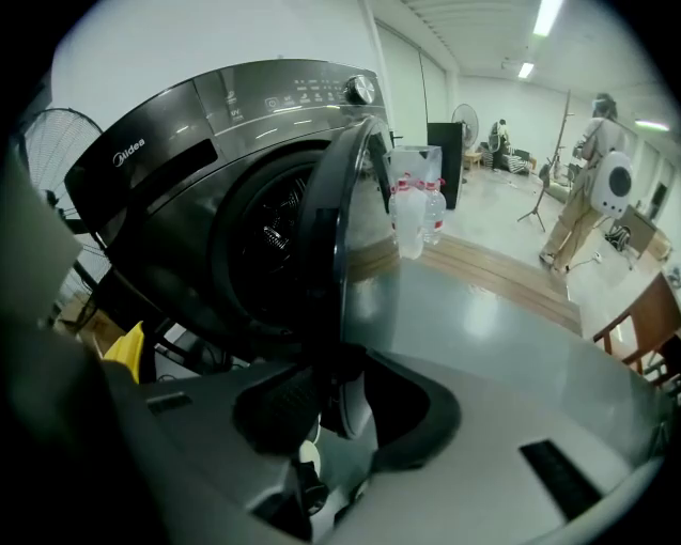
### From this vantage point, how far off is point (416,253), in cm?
105.0 cm

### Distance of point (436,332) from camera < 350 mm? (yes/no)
no

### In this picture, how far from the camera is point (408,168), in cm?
121.0 cm

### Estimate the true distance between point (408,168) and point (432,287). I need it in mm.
1086 mm

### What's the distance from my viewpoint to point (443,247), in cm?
113.3 cm

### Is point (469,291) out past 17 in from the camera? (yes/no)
yes

